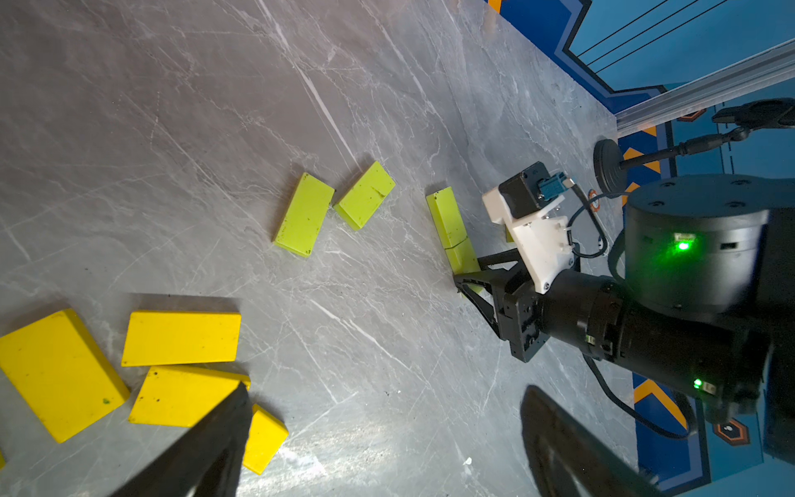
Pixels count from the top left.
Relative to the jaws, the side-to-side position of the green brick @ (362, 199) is 2.4 centimetres to the left.
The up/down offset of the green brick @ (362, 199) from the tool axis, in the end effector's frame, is 0.7 centimetres up.
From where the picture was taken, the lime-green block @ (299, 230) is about 22.4 centimetres away.
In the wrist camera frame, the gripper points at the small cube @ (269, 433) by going down.
